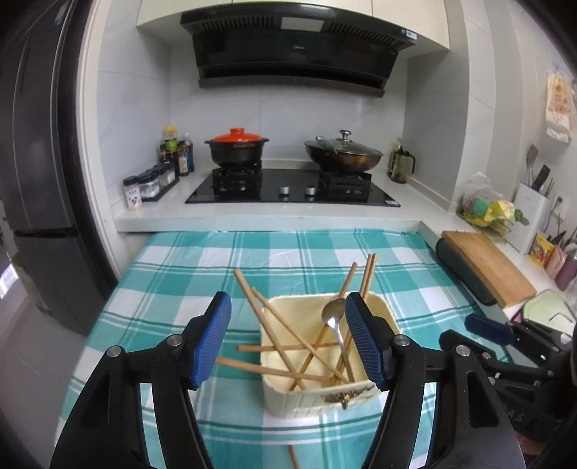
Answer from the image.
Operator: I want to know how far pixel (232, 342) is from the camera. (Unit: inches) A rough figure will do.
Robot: 13
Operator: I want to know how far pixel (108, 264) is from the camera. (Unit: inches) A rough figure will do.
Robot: 23
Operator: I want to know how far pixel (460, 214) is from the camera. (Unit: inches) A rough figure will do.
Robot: 28
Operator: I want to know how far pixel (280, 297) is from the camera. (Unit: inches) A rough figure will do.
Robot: 11
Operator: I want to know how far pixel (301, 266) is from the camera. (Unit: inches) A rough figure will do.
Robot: 20
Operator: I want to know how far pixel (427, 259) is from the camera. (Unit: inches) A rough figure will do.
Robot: 22
